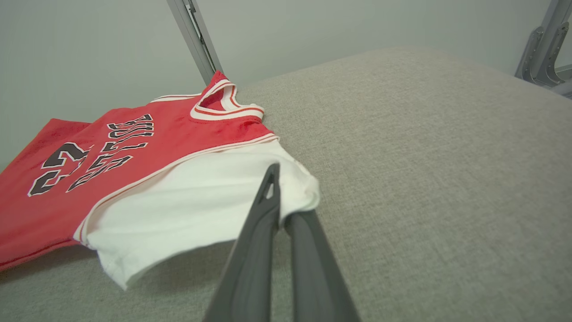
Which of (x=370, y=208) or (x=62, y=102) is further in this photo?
(x=62, y=102)

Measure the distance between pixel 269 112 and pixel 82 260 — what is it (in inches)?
8.66

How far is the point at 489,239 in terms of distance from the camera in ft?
0.387

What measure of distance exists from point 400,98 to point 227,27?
0.518 m

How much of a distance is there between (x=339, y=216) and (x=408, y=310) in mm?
61

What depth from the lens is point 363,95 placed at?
255 mm

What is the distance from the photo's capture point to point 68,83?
0.593 meters

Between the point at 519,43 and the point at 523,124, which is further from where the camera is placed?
the point at 519,43

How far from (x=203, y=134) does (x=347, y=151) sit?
147 millimetres

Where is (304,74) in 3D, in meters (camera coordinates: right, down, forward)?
(0.031, -0.137, 0.356)

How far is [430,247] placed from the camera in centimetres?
12.4

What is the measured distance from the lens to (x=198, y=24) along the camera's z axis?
0.560 meters

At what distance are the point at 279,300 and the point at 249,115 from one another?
183 millimetres

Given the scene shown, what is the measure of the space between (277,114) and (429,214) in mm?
182

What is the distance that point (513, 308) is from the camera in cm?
9.4

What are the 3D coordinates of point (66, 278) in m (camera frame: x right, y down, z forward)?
(-0.162, 0.090, 0.153)

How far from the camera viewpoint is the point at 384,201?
0.489ft

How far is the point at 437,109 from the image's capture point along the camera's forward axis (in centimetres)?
20.9

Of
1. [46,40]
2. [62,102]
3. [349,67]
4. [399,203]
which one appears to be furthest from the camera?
[62,102]

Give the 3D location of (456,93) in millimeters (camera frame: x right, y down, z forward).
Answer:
(180, -68, 224)

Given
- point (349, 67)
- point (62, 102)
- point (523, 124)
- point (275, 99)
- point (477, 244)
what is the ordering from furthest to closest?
point (62, 102)
point (349, 67)
point (275, 99)
point (523, 124)
point (477, 244)

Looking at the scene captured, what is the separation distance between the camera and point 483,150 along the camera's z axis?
162 mm
